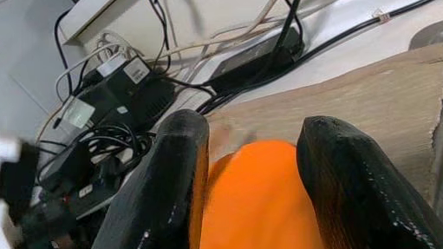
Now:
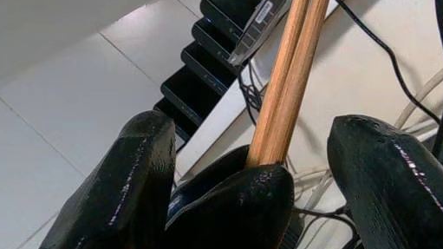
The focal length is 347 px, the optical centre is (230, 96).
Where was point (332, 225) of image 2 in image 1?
[197, 95]
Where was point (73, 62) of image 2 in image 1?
out of view
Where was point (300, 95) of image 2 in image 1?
moved
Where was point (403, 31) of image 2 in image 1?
out of view
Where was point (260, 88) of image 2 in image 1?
out of view
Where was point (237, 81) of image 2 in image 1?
out of view
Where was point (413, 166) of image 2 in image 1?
on the gripper
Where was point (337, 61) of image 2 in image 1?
out of view
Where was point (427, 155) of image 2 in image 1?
on the gripper
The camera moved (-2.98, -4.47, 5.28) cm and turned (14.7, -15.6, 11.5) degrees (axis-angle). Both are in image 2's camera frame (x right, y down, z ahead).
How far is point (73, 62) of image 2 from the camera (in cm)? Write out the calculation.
In image 1: out of view, so can't triangulate
Depth ≈ 80.4 cm
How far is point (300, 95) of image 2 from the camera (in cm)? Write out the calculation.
In image 1: it moved, so can't triangulate
Depth ≈ 11.1 cm
